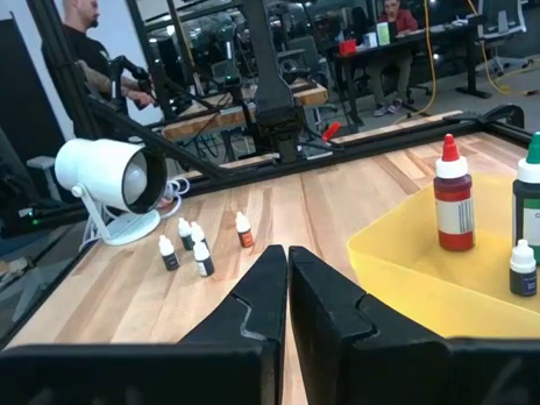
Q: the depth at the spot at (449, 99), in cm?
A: ~436.7 cm
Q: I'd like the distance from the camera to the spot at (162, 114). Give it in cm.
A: ~196.4 cm
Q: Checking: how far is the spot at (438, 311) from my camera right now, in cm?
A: ~27.9 cm
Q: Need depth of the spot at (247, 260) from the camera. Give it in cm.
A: ~48.2 cm
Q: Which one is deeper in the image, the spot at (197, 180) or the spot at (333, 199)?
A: The spot at (197, 180)
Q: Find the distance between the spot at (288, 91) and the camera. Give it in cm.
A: ~69.9 cm
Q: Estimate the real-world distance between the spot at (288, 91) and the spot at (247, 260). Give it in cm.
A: ~35.8 cm
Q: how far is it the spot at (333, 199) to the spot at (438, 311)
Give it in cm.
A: ~32.6 cm
